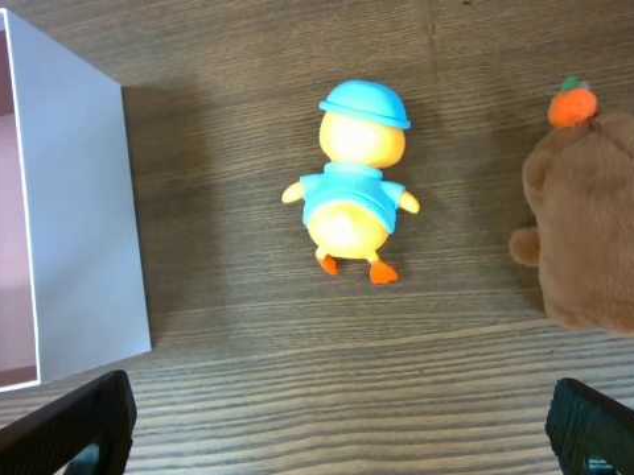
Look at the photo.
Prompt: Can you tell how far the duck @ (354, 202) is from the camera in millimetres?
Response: 228 millimeters

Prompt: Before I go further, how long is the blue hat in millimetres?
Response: 42 millimeters

